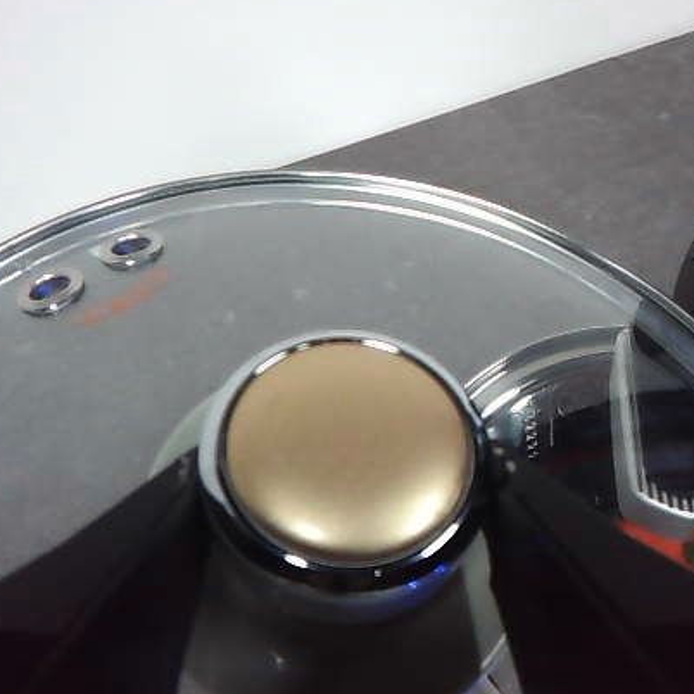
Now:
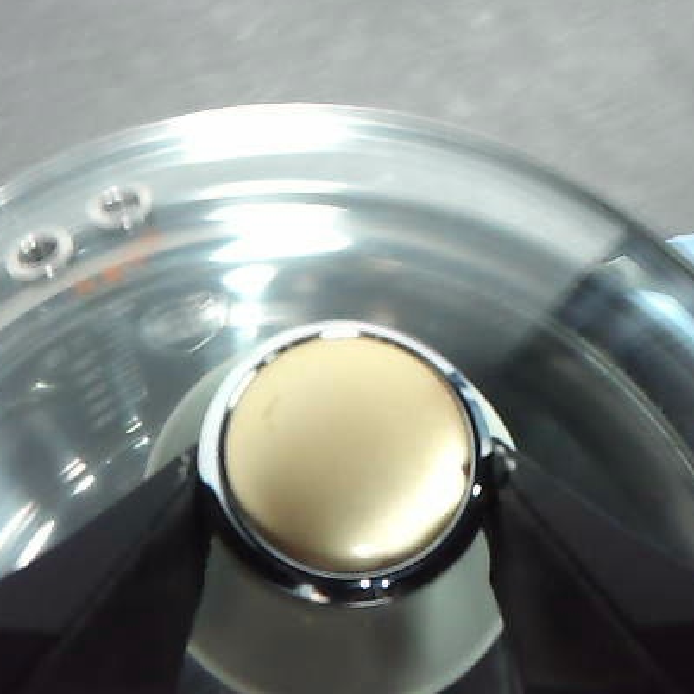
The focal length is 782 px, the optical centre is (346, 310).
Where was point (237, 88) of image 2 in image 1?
hidden
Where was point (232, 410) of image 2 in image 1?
moved
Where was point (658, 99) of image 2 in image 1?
out of view
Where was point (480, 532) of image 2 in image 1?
moved
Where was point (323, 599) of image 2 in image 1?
moved
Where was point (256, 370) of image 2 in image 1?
moved
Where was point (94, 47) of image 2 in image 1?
hidden
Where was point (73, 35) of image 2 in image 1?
hidden
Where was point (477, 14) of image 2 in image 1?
out of view
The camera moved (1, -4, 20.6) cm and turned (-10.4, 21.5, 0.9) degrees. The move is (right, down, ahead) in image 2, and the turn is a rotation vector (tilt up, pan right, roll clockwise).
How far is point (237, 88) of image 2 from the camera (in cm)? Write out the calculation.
Same point in image 1: hidden, so can't triangulate
Estimated depth ~ 46.1 cm
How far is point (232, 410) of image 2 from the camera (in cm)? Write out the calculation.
Same point in image 1: it moved, so can't triangulate
Estimated depth ~ 11.8 cm
